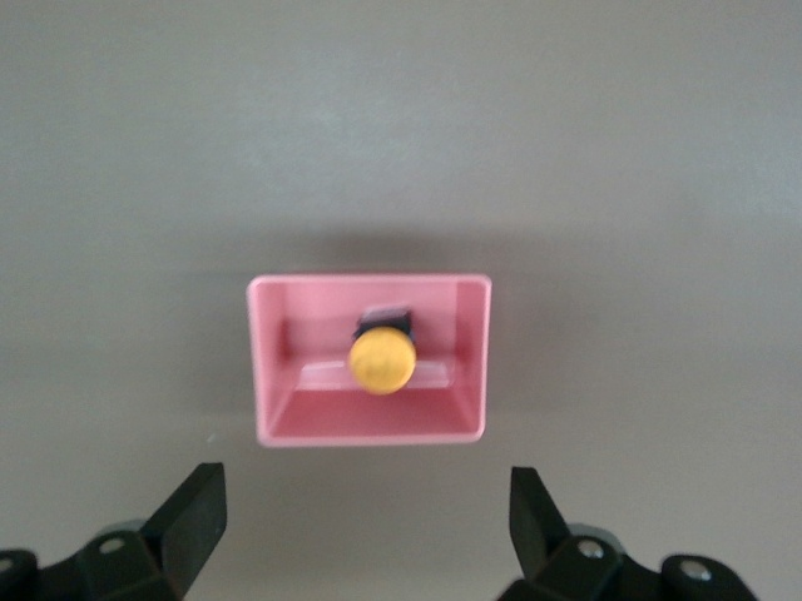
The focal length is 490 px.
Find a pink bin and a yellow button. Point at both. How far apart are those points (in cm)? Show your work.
Pink bin: pixel (313, 403), depth: about 35.5 cm
Yellow button: pixel (382, 353), depth: about 28.5 cm
Offset across the image: about 6.9 cm
Depth offset = 35.5 - 28.5 = 7.0 cm
Straight-line distance = sqrt(offset across the image^2 + depth offset^2) = sqrt(6.9^2 + 7.0^2) = 9.8 cm
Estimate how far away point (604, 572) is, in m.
0.097
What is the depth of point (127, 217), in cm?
34.0
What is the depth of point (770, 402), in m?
0.405
